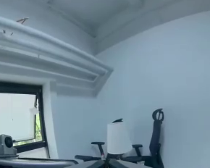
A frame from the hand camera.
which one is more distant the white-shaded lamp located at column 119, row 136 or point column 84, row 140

point column 84, row 140

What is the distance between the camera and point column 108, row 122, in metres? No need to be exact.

1.91

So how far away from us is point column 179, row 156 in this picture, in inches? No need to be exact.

44

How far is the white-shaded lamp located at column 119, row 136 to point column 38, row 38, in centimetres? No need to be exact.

116

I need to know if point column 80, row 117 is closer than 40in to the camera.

No

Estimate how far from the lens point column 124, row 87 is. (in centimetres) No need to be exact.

186

